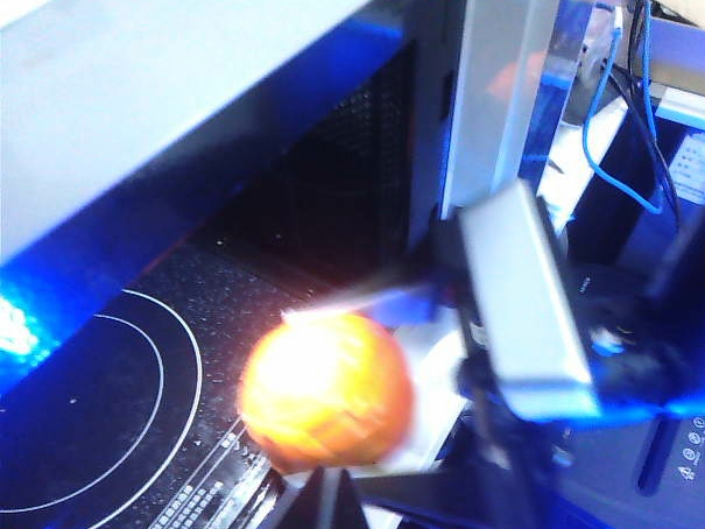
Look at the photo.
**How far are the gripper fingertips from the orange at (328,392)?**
4.2 in.

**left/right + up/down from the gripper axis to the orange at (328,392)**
Left: 0.5 in, then down: 2.3 in.

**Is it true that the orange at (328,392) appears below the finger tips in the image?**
No.

